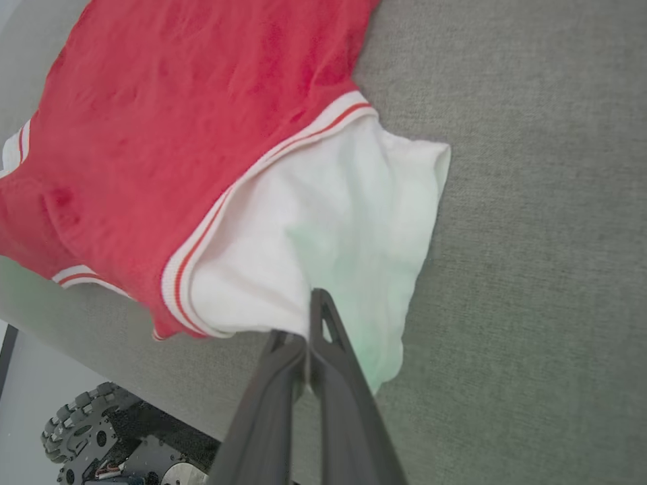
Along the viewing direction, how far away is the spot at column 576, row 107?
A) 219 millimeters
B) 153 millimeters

B

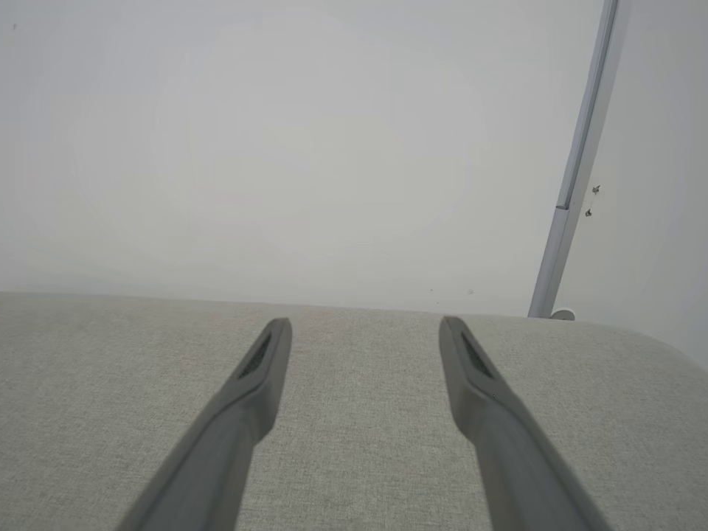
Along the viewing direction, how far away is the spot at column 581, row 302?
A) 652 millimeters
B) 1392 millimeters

A

